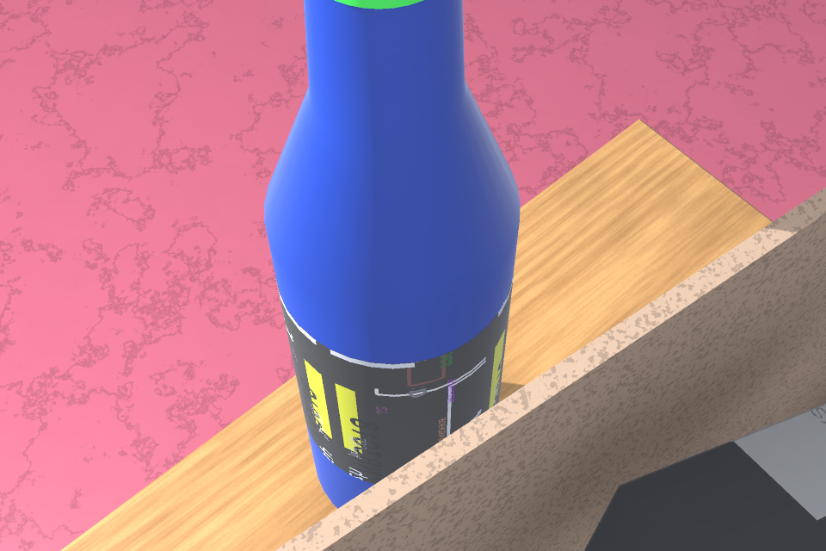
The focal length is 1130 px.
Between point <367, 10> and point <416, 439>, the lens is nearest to point <367, 10>.
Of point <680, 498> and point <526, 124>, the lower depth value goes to point <680, 498>.
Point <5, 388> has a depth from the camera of 1458 mm.
